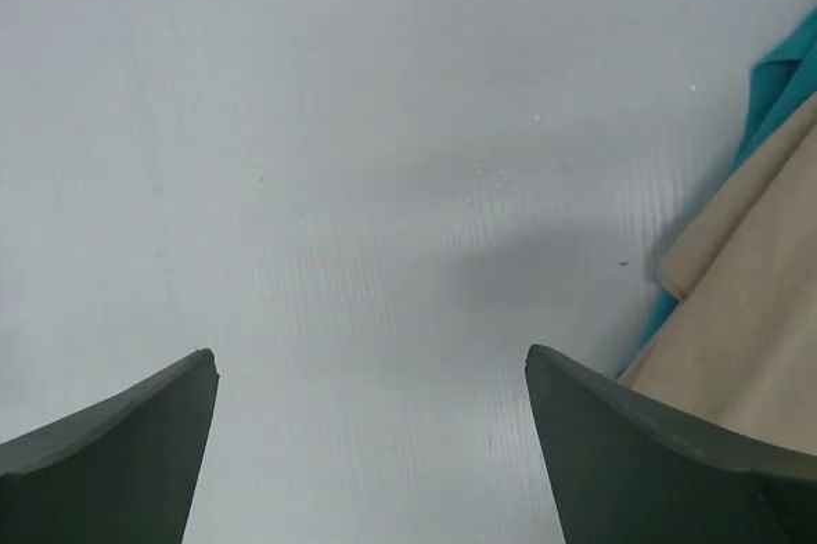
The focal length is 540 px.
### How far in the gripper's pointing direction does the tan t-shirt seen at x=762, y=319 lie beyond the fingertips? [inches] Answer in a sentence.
Projected onto the approach axis, the distance from the fingertips to the tan t-shirt seen at x=762, y=319 comes to 2.4in.

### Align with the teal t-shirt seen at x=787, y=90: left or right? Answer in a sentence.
The teal t-shirt seen at x=787, y=90 lies to the gripper's right.

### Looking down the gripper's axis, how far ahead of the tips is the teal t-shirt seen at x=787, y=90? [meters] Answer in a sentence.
The gripper's remaining advance to be level with the teal t-shirt seen at x=787, y=90 is 0.139m.

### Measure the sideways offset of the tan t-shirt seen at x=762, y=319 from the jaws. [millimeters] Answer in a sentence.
The lateral move that lines the hand up with the tan t-shirt seen at x=762, y=319 is 171mm right.

